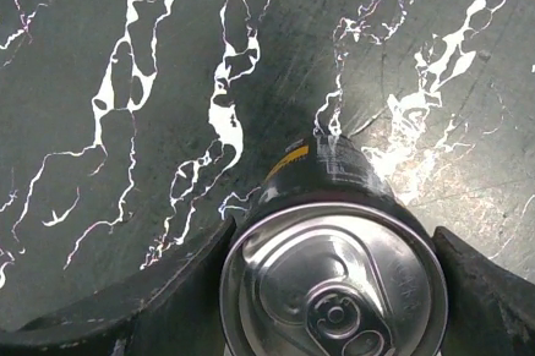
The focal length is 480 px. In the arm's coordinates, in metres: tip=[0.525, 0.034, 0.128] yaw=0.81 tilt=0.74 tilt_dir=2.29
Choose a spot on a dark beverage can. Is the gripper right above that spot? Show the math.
Dark beverage can: pixel (336, 301)
Spot straight below the gripper: (333, 236)
Error right in the image ≈ -0.001 m
Error up in the image ≈ -0.005 m
Image right, in the arm's axes = (cos(yaw), sin(yaw)) = (cos(0.81), sin(0.81)) = (0.689, 0.724)
Image up, in the arm's axes = (-sin(yaw), cos(yaw)) = (-0.724, 0.689)
Move = error right · image right + error up · image up = -0.001 · (0.689, 0.724) + (-0.005) · (-0.724, 0.689) = (0.003, -0.004) m
Goal = tip + move = (0.525, 0.034) + (0.003, -0.004) = (0.528, 0.030) m
Length of the move = √(0.003² + (-0.004)²) = 0.005 m
Lined up (within 0.02 m)? 0.005 < 0.02, so yes
